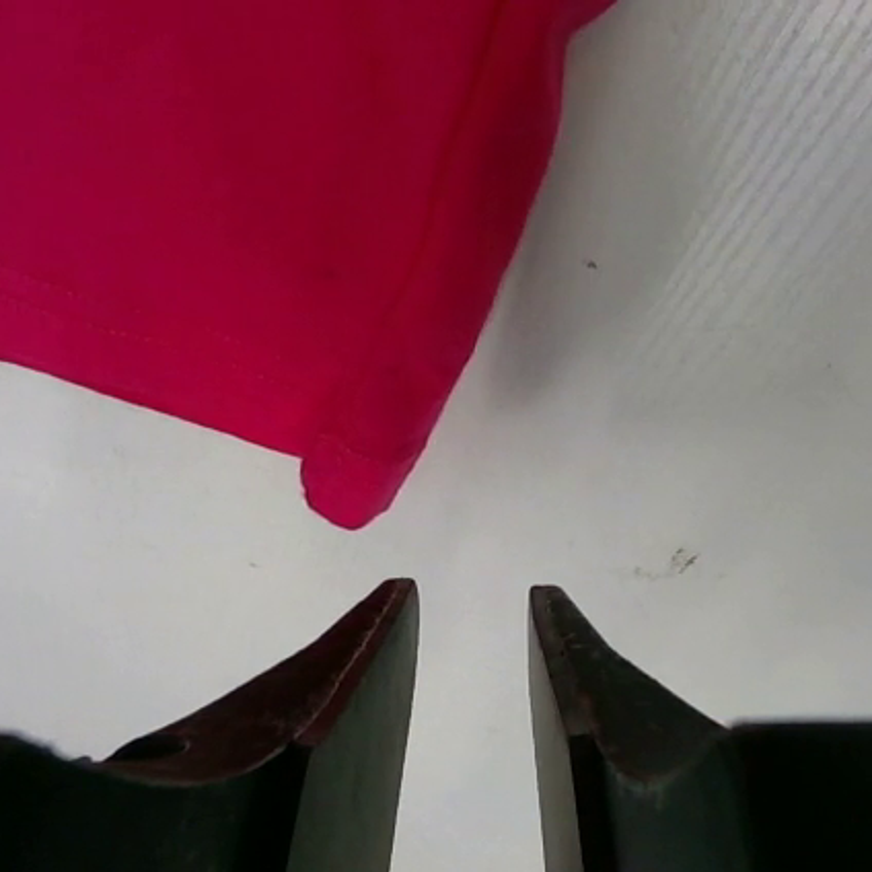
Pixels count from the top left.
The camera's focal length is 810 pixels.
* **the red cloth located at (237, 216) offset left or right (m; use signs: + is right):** -0.04
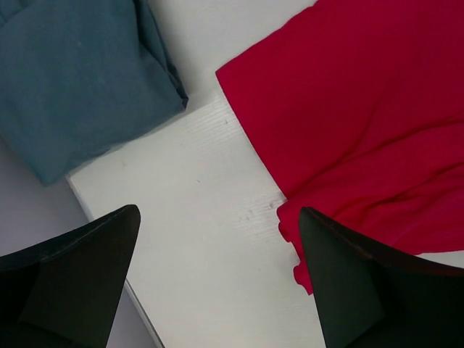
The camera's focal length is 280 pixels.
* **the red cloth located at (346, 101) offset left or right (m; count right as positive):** 0.13
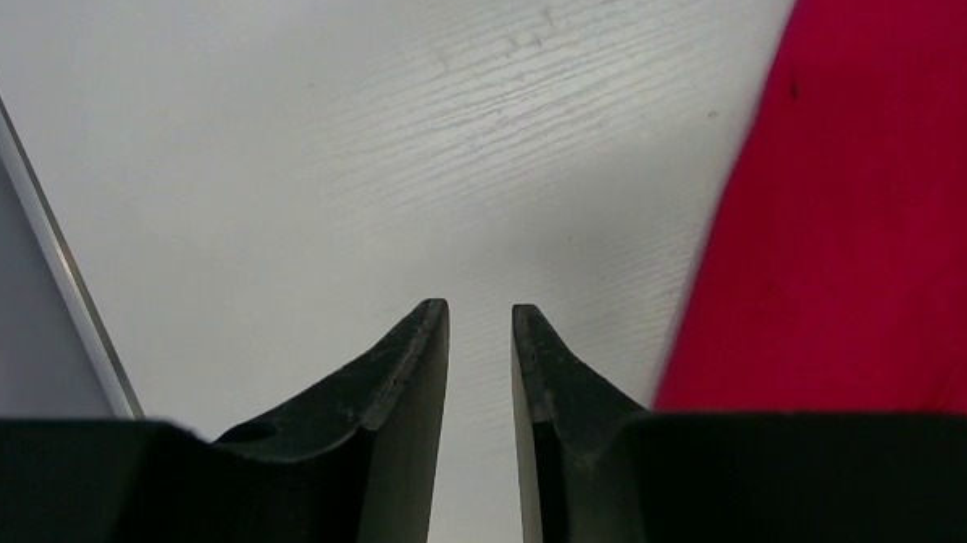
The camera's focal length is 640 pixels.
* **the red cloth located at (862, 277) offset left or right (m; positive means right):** 0.15
